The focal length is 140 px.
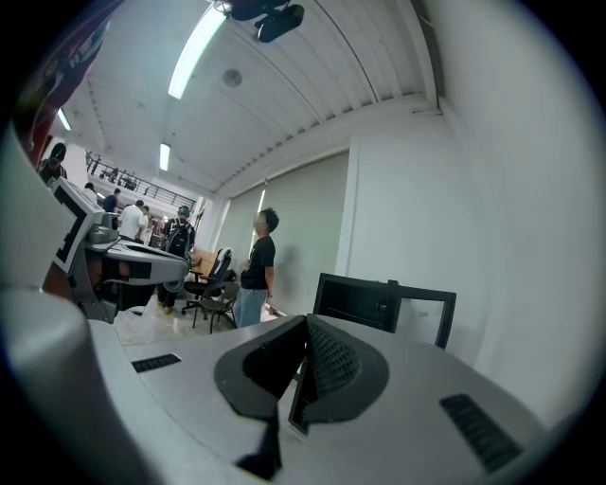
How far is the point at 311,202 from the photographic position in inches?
72.89

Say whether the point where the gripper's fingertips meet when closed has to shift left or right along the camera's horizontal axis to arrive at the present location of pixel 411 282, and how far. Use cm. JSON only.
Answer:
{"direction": "right", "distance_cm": 70.9}

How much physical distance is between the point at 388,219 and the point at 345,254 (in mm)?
444

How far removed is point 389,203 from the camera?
1.030 metres

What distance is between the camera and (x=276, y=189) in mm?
2514

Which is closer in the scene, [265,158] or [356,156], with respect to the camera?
[356,156]

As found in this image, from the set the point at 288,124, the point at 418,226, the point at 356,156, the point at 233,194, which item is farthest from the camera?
the point at 233,194

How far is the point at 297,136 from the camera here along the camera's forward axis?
2.082 meters

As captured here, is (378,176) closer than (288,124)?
Yes

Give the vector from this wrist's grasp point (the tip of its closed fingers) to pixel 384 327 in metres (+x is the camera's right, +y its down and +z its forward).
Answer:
(0.320, 0.278, 0.369)

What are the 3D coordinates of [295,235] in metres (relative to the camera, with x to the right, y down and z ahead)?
(-0.130, -0.107, 1.892)

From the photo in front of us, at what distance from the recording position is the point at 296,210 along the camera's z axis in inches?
78.61

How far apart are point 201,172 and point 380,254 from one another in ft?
15.130

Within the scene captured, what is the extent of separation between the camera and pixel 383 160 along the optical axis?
1135 millimetres

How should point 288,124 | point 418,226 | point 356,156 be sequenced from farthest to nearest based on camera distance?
point 288,124 → point 356,156 → point 418,226

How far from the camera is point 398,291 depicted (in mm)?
490

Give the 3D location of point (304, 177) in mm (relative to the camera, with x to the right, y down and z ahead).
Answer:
(-20, -1019, 2093)

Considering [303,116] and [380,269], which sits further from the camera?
[303,116]

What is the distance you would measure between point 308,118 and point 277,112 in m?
0.481

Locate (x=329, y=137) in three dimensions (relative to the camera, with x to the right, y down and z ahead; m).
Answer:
(0.333, -1.509, 1.756)

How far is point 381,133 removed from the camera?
3.970 feet

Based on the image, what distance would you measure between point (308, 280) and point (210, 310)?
1325mm

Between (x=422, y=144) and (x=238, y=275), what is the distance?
3302 millimetres

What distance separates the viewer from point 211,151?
2524 millimetres

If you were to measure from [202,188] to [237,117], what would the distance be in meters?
2.975

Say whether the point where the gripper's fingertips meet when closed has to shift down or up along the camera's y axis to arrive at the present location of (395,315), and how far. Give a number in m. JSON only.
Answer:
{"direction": "down", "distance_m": 0.229}

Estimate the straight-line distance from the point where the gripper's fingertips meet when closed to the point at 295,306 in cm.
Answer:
168.9
